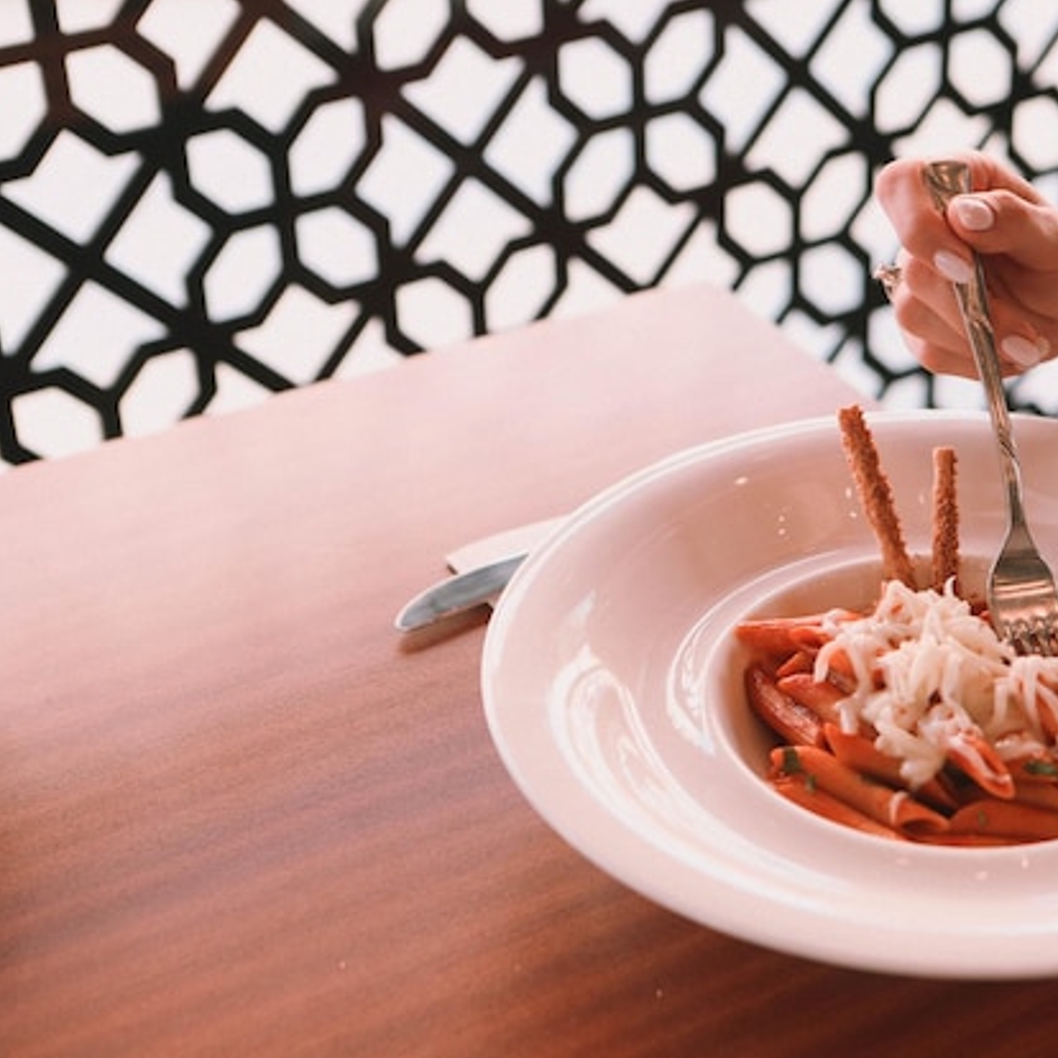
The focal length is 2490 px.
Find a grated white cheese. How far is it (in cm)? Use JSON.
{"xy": [951, 683], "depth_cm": 73.5}
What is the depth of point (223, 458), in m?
0.942
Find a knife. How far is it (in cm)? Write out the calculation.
Position in the image: (476, 576)
Opposite edges: (394, 627), (563, 520)
Apparent size = sqrt((563 - 394)^2 + (627 - 520)^2) = 200 px
Real size ≈ 6.7 cm
Depth = focal length * real size / apparent size = 2490 * 6.7 / 200 = 83.4 cm
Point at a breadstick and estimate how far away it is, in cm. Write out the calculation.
Position in the image: (875, 494)
Opposite edges: (847, 407), (905, 583)
Apparent size = sqrt((905 - 847)^2 + (583 - 407)^2) = 185 px
Real size ≈ 6.0 cm
Depth = focal length * real size / apparent size = 2490 * 6.0 / 185 = 80.8 cm
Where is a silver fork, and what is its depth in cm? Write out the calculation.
Position in the image: (1018, 555)
Opposite edges: (946, 162), (1038, 652)
Apparent size = sqrt((1038 - 946)^2 + (652 - 162)^2) = 499 px
Real size ≈ 16.1 cm
Depth = focal length * real size / apparent size = 2490 * 16.1 / 499 = 80.3 cm
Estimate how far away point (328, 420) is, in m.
0.966
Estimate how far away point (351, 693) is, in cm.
80.0
